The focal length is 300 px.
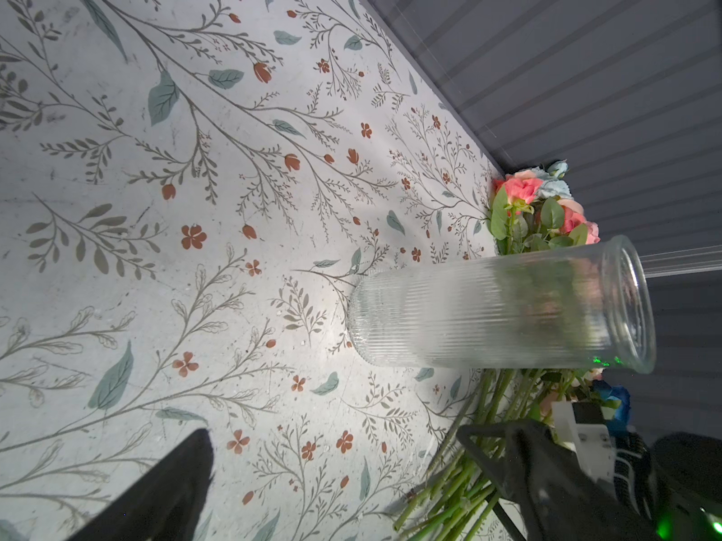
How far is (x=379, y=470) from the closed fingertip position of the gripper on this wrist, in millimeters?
226

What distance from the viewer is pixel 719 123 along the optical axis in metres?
0.427

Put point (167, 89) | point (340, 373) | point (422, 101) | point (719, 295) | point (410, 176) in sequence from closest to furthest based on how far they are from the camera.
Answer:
point (167, 89) → point (340, 373) → point (410, 176) → point (422, 101) → point (719, 295)

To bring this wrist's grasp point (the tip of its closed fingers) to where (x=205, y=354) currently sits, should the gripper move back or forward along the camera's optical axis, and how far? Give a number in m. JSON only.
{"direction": "forward", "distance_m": 0.110}

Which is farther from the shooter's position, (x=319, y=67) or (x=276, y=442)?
(x=319, y=67)

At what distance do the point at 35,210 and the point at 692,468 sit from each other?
15.85 inches

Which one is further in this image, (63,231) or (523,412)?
(523,412)

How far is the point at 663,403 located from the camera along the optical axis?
2.044ft

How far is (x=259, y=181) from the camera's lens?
24.6 centimetres

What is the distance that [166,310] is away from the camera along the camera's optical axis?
0.633 ft

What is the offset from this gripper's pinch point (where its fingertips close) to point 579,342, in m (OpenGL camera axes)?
(0.115, 0.016, -0.065)

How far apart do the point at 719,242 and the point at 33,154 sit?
102.6 centimetres

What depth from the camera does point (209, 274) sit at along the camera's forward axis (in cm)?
21.2

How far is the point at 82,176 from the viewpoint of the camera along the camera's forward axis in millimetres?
176

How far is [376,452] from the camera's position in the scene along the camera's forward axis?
0.925 feet

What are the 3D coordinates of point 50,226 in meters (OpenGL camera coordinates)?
(-0.168, 0.023, -0.165)

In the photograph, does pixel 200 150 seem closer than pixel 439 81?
Yes

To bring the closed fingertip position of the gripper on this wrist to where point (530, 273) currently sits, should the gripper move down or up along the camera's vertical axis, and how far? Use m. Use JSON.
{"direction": "up", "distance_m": 0.049}

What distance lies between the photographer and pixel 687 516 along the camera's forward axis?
173mm

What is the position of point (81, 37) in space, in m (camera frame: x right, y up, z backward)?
(-0.170, 0.132, -0.185)

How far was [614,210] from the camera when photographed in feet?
2.015

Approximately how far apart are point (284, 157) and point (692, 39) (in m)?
0.491

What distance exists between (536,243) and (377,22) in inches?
14.13

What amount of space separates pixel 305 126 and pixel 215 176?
0.101 meters

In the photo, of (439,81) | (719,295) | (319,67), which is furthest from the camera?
(719,295)

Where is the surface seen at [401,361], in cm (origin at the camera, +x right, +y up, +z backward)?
(3.4, -7.2, -25.7)

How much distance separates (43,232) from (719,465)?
0.408 meters
